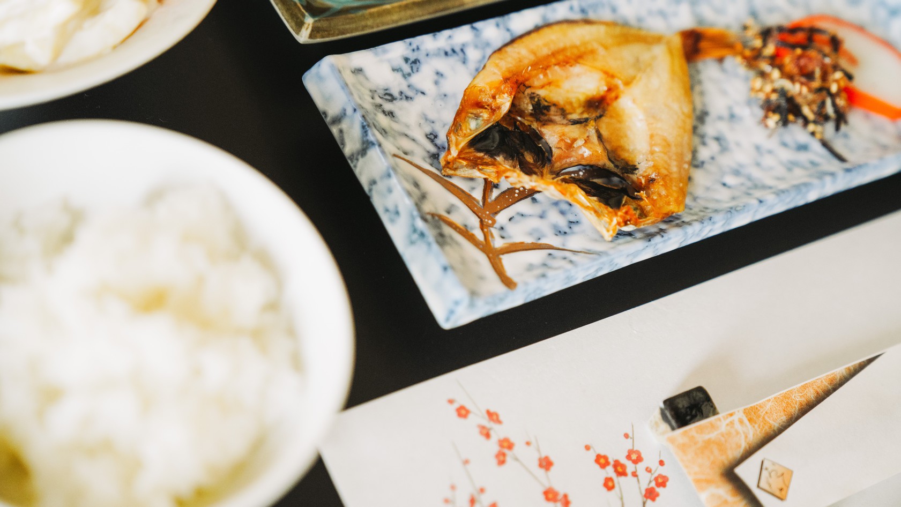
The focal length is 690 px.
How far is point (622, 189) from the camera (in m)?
0.203
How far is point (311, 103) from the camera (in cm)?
20.4
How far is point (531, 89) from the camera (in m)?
0.204
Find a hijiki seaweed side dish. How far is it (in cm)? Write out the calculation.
Position in the image: (797, 77)
Opposite edges: (752, 23), (846, 160)
Span in pixels = sqrt((846 - 752)^2 + (160 - 23)^2) = 166 px
Real span: about 6.0 cm
Distance = focal length * real span / span in pixels = 690 * 6.0 / 166 = 24.9 cm
